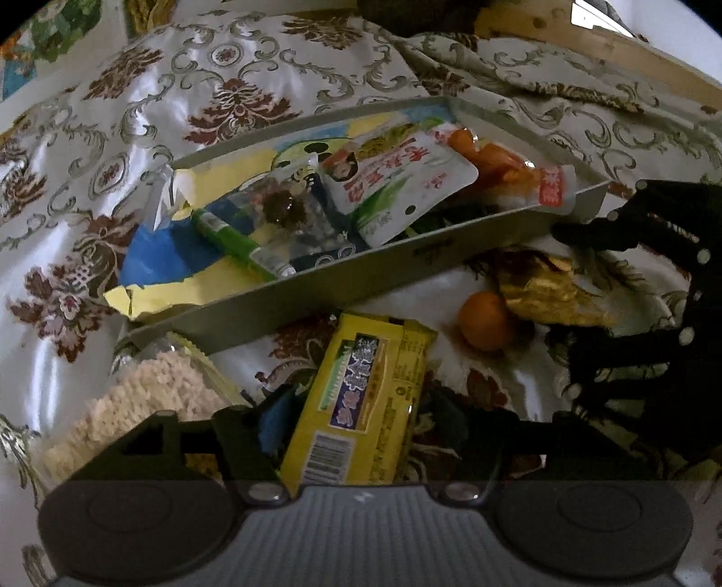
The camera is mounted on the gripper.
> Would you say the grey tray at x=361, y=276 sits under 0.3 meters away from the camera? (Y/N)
Y.
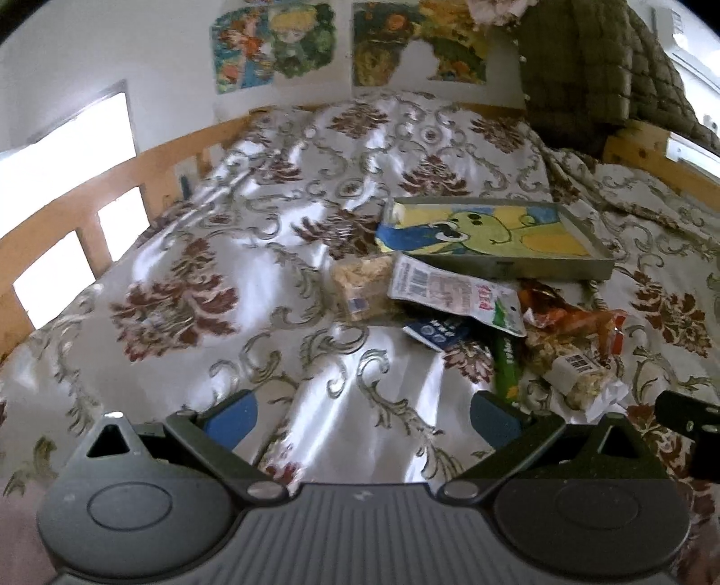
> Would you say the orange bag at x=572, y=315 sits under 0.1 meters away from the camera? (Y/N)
N.
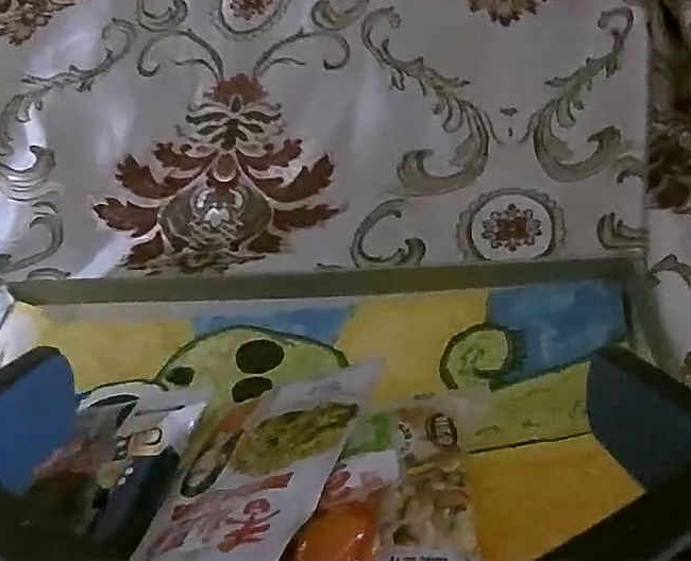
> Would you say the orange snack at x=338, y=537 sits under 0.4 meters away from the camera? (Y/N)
Y.
